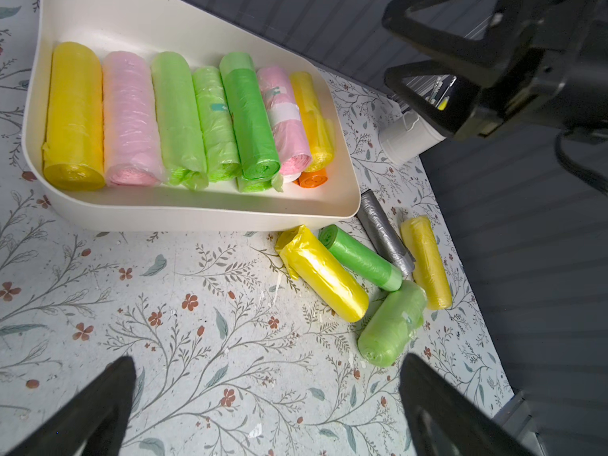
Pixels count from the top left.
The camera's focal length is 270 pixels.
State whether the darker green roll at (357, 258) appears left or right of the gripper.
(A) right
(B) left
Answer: A
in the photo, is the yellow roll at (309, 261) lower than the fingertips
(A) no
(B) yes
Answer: A
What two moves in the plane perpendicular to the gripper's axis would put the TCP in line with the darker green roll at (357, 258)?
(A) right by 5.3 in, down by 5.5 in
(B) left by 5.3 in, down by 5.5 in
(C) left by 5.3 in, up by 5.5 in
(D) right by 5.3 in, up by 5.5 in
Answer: A
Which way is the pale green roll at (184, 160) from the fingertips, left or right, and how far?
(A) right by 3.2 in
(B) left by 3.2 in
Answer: B
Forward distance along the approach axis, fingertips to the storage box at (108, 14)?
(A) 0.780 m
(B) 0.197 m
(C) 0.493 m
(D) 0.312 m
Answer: D
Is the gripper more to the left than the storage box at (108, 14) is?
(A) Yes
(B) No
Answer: B
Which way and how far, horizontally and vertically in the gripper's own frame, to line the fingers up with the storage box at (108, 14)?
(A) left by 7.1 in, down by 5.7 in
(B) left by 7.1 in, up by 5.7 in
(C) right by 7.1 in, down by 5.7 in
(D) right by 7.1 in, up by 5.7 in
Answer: B
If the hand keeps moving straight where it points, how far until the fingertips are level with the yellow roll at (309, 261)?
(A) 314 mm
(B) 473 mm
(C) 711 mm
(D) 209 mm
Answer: D
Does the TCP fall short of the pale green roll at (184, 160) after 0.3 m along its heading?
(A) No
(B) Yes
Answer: A
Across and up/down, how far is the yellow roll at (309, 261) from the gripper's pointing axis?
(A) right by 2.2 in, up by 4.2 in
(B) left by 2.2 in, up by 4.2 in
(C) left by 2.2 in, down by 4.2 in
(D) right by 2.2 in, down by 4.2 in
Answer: D
